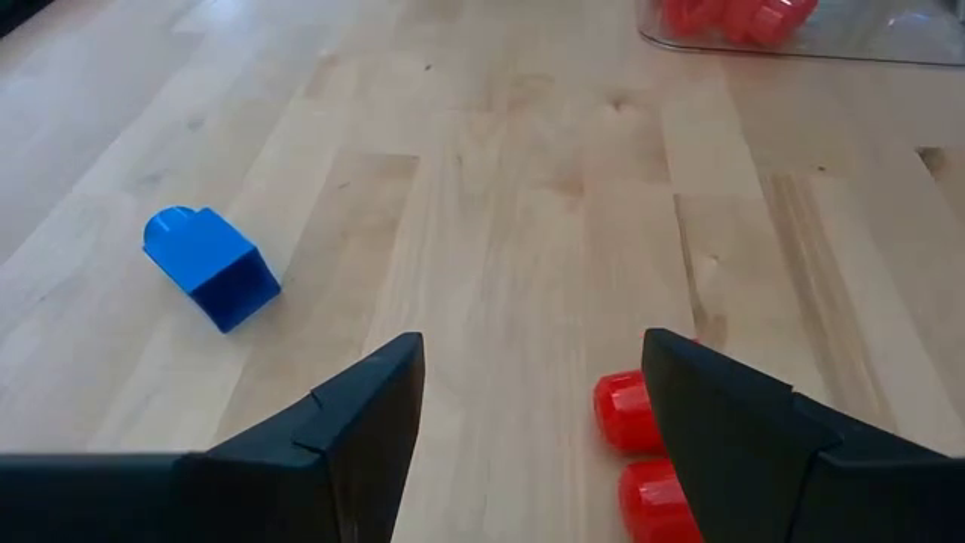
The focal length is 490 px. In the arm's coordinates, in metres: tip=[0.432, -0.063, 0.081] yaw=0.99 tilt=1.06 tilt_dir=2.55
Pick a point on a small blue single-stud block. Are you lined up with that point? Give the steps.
Small blue single-stud block: pixel (196, 246)
Spot straight below the gripper: (512, 483)
Gap right in the image ≈ -0.130 m
Gap up in the image ≈ 0.083 m
Image right, in the arm's axes = (cos(yaw), sin(yaw)) = (cos(0.99), sin(0.99)) = (0.549, 0.836)
Image up, in the arm's axes = (-sin(yaw), cos(yaw)) = (-0.836, 0.549)
Move = gap right * image right + gap up * image up = -0.130 * (0.549, 0.836) + 0.083 * (-0.836, 0.549) = (-0.141, -0.063) m
Target = tip + move = (0.432, -0.063) + (-0.141, -0.063) = (0.291, -0.126) m
Distance to move = sqrt((-0.141)^2 + (-0.063)^2) = 0.154 m
Lined up (within 0.02 m)? 0.154 >= 0.02, so no
